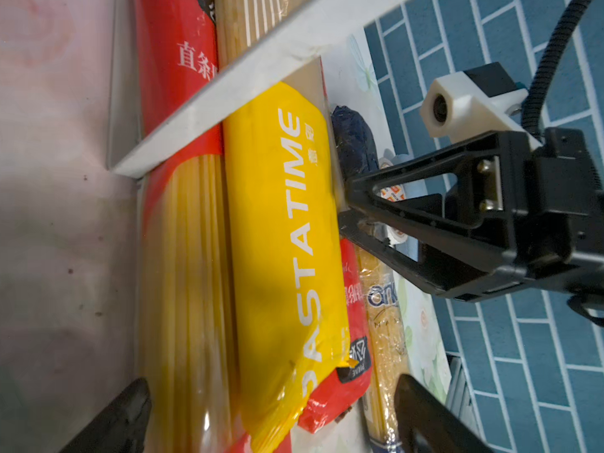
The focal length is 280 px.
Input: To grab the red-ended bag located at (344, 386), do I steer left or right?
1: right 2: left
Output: 1
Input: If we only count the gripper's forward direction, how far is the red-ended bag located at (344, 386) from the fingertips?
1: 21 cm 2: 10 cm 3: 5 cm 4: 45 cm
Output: 3
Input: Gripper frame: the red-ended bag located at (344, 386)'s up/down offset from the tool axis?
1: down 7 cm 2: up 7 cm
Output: 1
